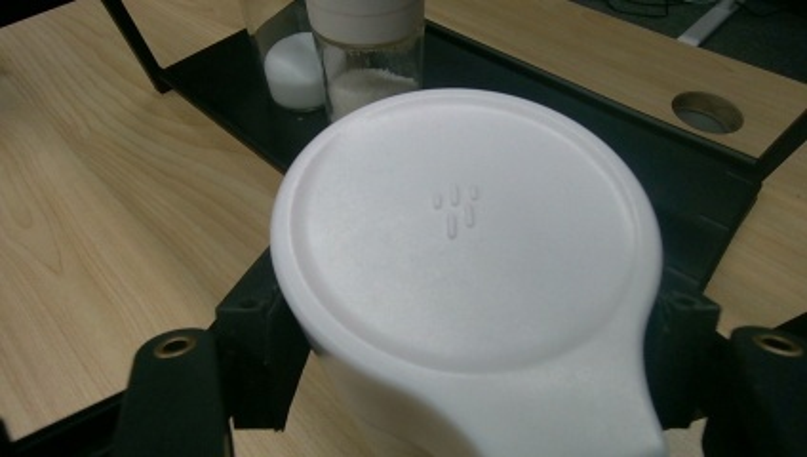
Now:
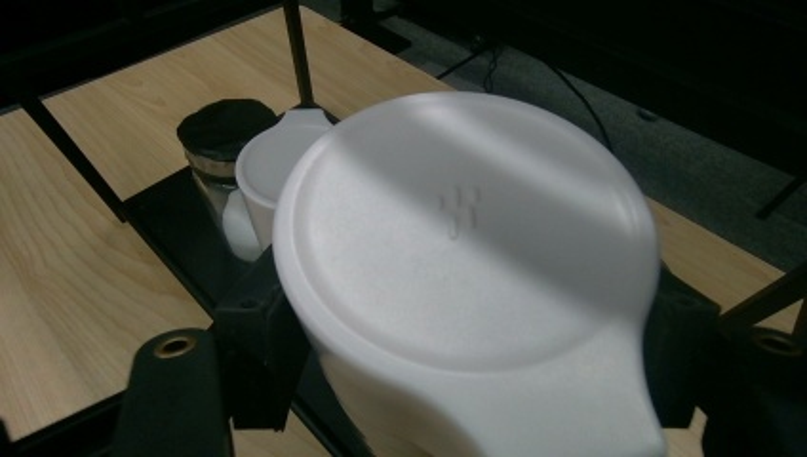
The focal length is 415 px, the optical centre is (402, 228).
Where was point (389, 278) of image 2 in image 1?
moved
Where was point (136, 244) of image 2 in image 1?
[177, 110]
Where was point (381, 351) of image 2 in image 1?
moved
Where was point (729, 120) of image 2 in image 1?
out of view
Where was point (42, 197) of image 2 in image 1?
[81, 77]
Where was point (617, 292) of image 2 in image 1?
moved
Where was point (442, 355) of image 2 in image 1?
moved
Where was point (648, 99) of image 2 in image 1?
out of view
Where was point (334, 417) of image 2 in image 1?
hidden
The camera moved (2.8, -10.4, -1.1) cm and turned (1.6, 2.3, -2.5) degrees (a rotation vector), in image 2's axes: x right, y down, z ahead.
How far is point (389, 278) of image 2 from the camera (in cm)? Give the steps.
In image 1: it moved, so can't triangulate
Depth ≈ 7.0 cm
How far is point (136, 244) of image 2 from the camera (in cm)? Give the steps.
In image 1: (177, 110)
Lens distortion: small
With the camera's turn undone = (177, 110) rotated by (-1.6, -2.3, 2.5) degrees = (162, 110)
Parallax in y = 110 - 244 = -134 px
Pixels from centre = 110 - 228 = -118 px
Depth = (focal length × move down - pixels from centre × move ahead) / parallax = (415 × (-10.4) - (-118) × (-1.1)) / (-134) = (-4316 - 129.8) / (-134) = -4445.8 / (-134) = 33.2 cm
